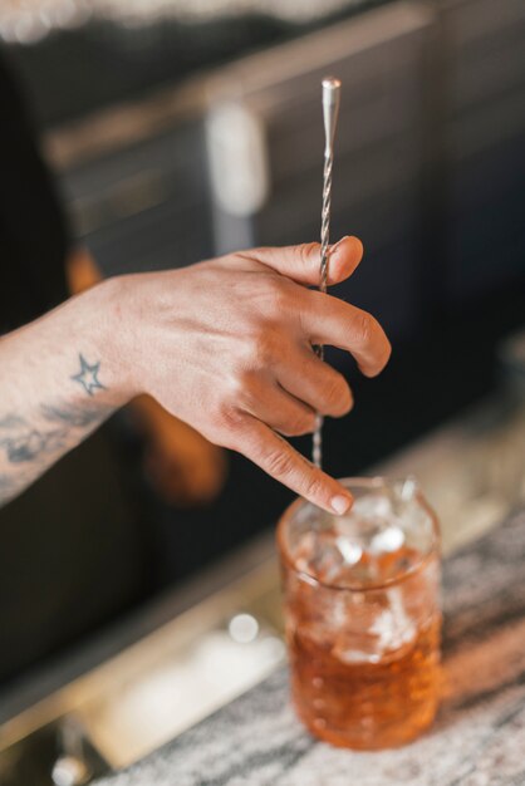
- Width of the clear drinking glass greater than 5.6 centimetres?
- Yes.
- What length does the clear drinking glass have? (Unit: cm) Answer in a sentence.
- I'd put the clear drinking glass at 15.5 centimetres.
